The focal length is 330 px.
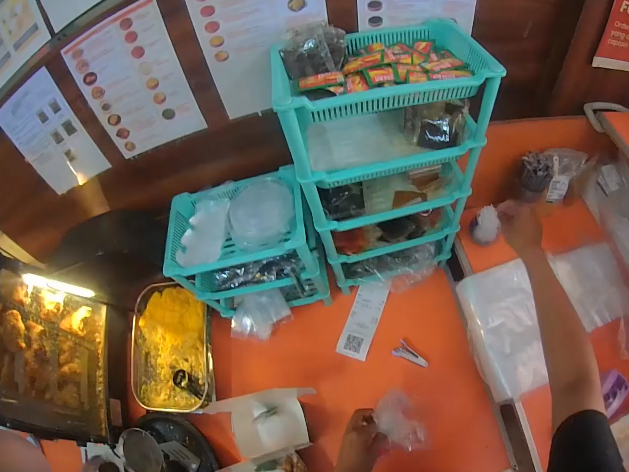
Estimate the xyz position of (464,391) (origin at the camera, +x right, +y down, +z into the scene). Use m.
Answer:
(0.351, 0.383, 0.674)

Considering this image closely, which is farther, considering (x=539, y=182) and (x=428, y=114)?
(x=539, y=182)

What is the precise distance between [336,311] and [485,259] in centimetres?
41.2

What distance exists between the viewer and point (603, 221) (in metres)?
0.692

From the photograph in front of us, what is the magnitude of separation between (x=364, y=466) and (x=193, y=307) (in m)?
0.635

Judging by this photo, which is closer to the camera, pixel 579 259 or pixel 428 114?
pixel 428 114

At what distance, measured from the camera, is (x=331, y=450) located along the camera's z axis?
2.169 ft

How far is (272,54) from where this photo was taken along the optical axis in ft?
1.469

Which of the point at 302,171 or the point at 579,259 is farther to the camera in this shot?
the point at 579,259

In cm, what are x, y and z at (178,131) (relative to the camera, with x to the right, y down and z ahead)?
(-28.3, -20.7, 59.9)

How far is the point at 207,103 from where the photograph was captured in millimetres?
565

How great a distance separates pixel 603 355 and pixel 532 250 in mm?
406

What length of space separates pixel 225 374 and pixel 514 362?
0.733 m

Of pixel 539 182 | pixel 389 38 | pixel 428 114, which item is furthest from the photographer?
pixel 539 182

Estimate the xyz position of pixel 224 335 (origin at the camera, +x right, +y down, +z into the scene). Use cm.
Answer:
(-25.7, 26.4, 85.5)

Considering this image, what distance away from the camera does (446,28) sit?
43.5 cm

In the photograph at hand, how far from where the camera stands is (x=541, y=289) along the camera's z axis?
43.2 centimetres

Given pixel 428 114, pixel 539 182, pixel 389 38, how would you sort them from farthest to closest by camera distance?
pixel 539 182 → pixel 428 114 → pixel 389 38

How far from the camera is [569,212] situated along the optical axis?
772 mm

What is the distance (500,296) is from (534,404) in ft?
0.905

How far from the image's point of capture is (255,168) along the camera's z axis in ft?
2.326

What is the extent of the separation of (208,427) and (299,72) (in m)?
0.806

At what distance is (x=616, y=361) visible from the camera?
494 millimetres
